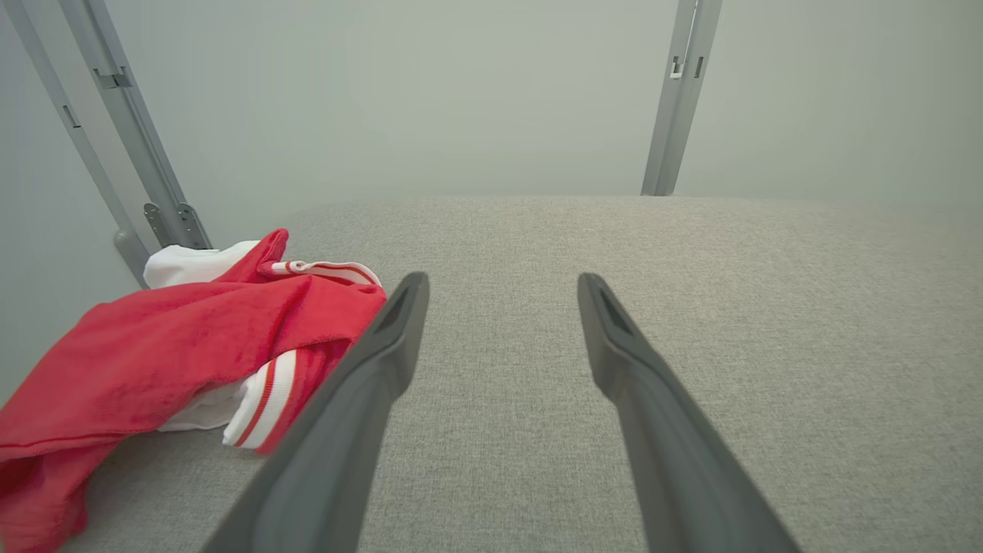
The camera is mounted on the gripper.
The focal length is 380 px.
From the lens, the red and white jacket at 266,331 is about 21 centimetres away.
